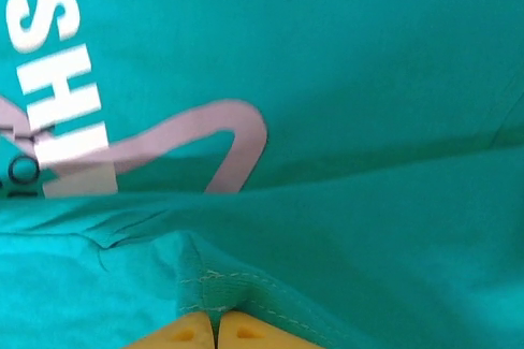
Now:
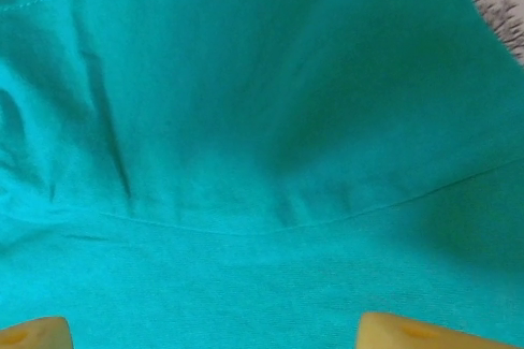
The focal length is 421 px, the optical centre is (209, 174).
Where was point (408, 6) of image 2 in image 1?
out of view
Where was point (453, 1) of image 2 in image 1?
out of view
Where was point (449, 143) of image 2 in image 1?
out of view
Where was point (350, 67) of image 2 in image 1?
out of view
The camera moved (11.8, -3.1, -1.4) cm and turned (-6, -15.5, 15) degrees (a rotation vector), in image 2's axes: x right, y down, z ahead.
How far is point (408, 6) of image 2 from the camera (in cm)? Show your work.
Same point in image 1: out of view, so can't triangulate
Depth by eye ~ 10.7 cm
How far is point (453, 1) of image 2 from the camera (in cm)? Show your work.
Same point in image 1: out of view, so can't triangulate
Depth by eye ~ 10.3 cm
